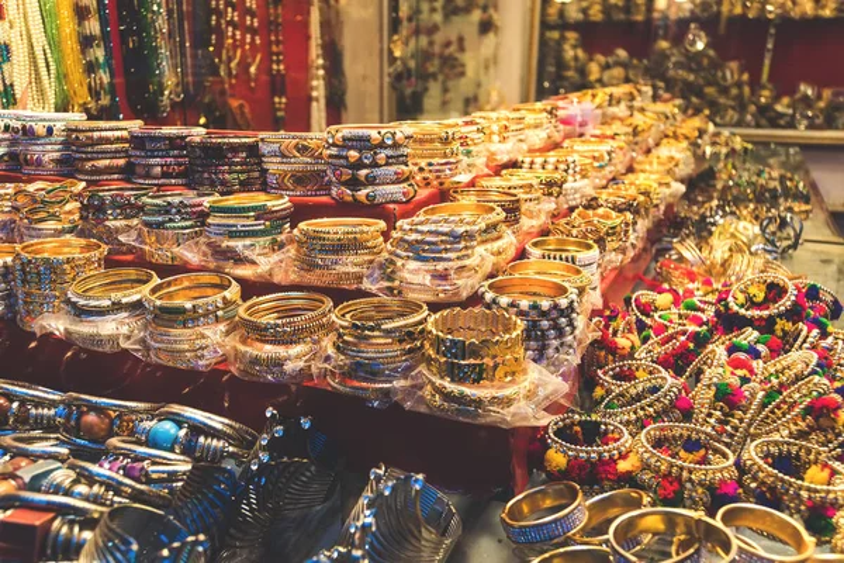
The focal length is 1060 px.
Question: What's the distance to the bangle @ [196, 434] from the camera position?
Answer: 0.684 meters

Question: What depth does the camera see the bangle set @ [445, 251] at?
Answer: 0.769 meters

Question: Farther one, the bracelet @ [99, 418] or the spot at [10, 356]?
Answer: the spot at [10, 356]

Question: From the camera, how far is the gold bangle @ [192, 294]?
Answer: 0.801 meters

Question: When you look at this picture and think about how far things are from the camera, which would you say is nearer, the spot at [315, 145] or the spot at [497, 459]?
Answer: the spot at [497, 459]

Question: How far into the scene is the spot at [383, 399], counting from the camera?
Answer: 0.698 meters

